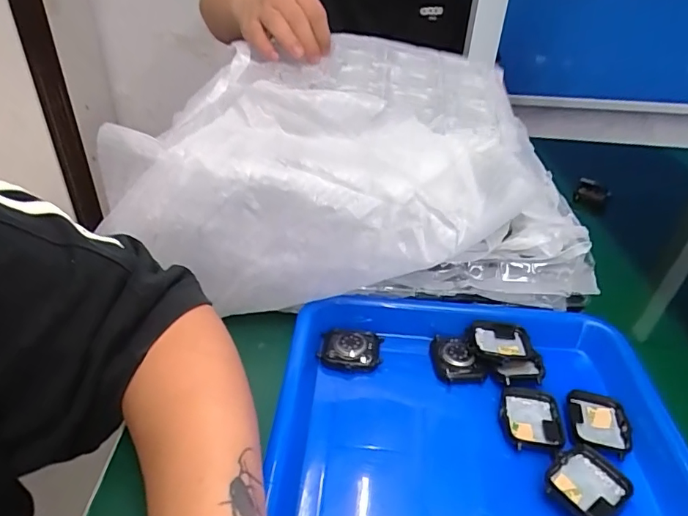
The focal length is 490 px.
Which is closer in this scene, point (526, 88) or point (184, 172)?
point (184, 172)

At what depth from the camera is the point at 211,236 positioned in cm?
36.1

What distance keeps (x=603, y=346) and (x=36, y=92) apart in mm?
1198

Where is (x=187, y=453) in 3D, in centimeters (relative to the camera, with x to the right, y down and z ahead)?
(-6.9, 8.6, 21.7)

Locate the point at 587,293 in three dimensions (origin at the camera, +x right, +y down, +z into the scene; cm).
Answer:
(19.1, 2.8, 38.7)

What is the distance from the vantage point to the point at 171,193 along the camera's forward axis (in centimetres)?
35.7

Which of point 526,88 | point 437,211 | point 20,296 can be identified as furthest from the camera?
point 526,88

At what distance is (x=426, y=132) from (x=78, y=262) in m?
0.264

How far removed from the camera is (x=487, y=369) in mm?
363

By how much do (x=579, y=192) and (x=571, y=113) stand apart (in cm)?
75.7

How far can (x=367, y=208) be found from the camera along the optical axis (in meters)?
0.352

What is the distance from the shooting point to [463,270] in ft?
1.248

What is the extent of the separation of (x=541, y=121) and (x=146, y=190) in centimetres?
120.4

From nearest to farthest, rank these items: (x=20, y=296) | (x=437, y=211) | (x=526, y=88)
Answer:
(x=20, y=296), (x=437, y=211), (x=526, y=88)

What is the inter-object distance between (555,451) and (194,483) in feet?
0.717

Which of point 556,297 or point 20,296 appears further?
point 556,297

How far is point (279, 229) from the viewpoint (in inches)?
14.28

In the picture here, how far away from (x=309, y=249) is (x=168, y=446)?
0.175m

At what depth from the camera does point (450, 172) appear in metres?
0.365

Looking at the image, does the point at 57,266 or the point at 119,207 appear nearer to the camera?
the point at 57,266

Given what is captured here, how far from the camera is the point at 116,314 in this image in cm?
26.7

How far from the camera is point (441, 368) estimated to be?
363mm

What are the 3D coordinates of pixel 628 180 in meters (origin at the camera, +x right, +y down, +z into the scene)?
(0.473, -0.129, 0.821)
